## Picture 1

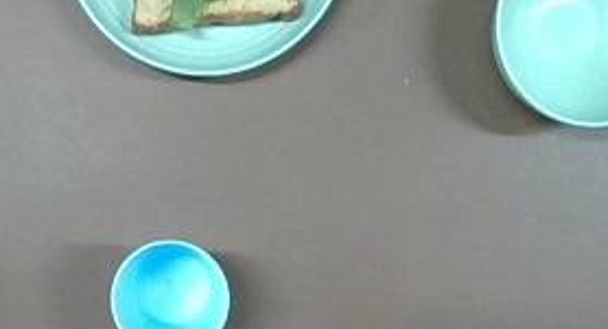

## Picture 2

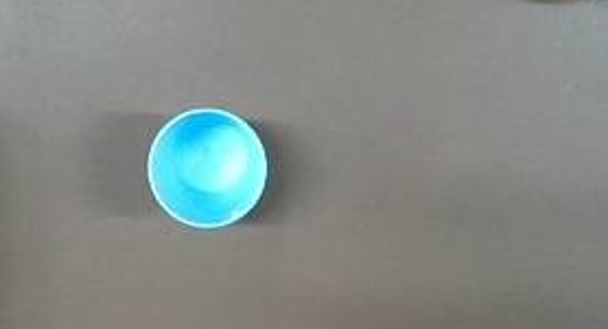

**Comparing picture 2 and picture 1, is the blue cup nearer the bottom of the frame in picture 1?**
Yes

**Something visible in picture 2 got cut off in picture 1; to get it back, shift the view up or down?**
Down

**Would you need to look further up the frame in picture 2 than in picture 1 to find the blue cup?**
Yes

